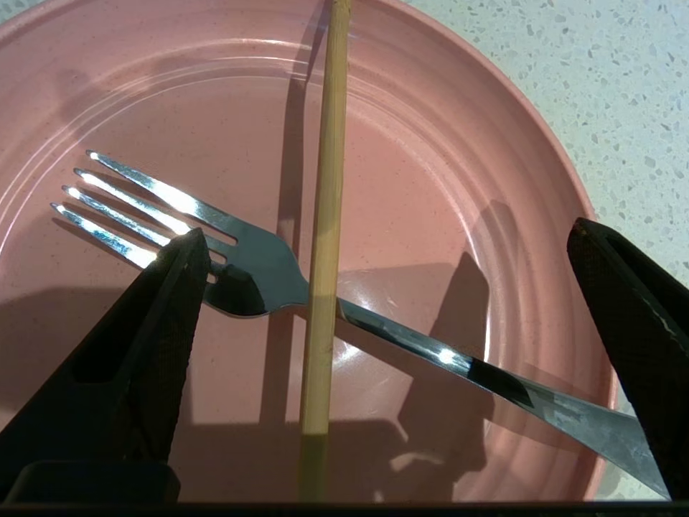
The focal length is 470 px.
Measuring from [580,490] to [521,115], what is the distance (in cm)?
11.0

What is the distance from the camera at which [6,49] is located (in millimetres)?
115

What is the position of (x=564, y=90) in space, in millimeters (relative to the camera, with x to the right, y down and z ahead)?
(87, -66, 184)

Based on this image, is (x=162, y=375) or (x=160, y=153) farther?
(x=160, y=153)

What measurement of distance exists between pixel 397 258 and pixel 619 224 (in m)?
0.094

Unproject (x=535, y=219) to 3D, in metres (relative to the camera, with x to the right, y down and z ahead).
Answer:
(0.062, -0.013, 0.152)

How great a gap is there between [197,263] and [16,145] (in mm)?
61

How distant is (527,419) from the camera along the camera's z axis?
0.144 metres

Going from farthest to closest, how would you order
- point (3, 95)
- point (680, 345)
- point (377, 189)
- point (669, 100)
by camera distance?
point (669, 100), point (377, 189), point (3, 95), point (680, 345)

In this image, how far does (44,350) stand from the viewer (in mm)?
123

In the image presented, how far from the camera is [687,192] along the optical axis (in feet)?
0.616

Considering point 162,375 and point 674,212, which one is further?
point 674,212

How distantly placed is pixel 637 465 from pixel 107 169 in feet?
0.554

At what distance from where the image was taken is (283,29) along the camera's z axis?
14.6cm

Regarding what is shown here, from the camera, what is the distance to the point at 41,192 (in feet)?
0.420

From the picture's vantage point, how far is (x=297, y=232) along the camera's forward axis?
0.144 m

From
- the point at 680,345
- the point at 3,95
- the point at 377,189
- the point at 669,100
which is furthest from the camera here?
the point at 669,100

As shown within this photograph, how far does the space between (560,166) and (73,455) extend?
0.468 feet

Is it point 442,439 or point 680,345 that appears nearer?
point 680,345

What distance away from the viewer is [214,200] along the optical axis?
0.140 m

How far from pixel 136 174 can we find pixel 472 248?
10.7 cm

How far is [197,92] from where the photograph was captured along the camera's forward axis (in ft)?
0.468

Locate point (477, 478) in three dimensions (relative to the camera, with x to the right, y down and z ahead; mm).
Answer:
(40, 67, 140)
